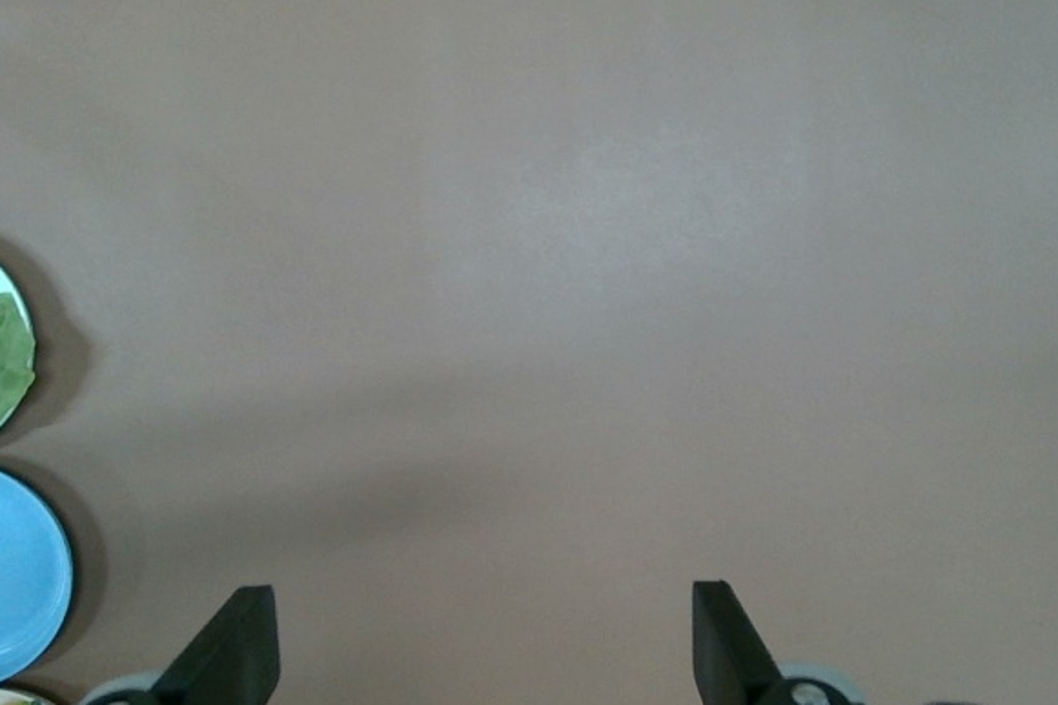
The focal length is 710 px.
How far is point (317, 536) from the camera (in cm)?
63.3
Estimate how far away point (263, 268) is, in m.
0.62
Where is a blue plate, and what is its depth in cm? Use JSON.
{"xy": [10, 560], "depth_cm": 61.6}
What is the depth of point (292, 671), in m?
0.64
